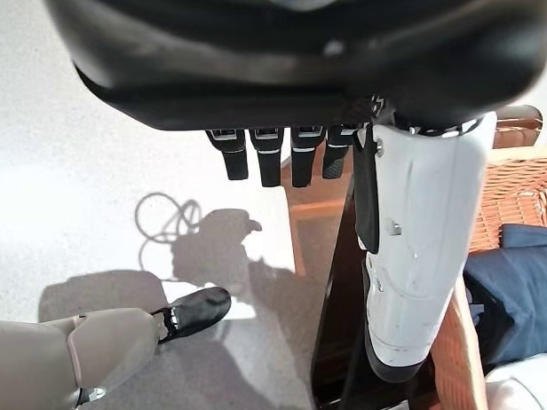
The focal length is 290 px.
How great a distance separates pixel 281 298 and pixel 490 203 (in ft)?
1.27

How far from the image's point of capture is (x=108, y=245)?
1.703ft

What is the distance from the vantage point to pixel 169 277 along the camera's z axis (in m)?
0.52

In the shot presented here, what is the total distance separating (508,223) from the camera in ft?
0.89

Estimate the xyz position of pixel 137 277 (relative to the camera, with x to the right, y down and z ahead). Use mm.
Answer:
(-238, 126, 514)

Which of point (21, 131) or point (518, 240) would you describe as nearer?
point (518, 240)

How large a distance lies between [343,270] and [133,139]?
471mm

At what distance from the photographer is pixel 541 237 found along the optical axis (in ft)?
0.86

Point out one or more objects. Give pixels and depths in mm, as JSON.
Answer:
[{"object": "basket", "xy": [516, 185], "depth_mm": 277}]

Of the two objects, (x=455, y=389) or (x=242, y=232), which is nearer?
(x=455, y=389)

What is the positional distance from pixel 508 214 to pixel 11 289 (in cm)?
70.2

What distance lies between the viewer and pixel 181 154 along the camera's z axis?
1.928 ft

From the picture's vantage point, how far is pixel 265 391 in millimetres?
505

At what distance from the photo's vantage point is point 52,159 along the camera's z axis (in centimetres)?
54.1

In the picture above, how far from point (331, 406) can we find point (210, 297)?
0.28 meters

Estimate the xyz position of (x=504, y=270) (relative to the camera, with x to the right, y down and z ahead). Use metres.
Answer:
(0.182, 0.051, 0.219)

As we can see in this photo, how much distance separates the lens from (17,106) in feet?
1.83

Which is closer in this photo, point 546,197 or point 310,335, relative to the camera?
point 546,197
